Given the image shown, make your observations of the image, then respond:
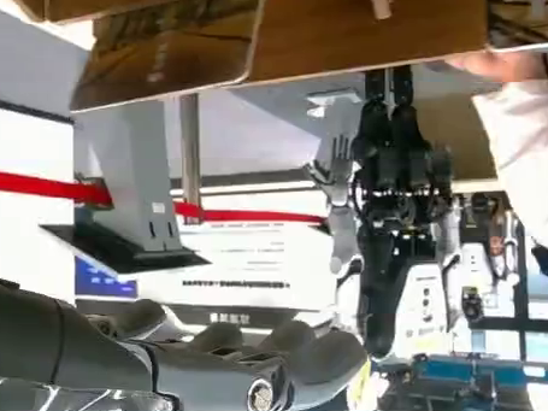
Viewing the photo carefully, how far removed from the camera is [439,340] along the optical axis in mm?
2090

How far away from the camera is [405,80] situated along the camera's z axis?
2167 mm

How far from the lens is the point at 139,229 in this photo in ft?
4.575

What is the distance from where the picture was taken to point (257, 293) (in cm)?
756.3

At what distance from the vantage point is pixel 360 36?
0.167 m

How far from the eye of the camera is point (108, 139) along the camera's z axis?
4.661 feet

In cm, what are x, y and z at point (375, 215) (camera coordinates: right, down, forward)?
(38.4, 3.7, 207.1)

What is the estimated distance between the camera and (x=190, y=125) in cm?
206.0

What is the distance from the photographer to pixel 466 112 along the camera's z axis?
2.908 meters

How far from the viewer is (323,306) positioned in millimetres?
7238
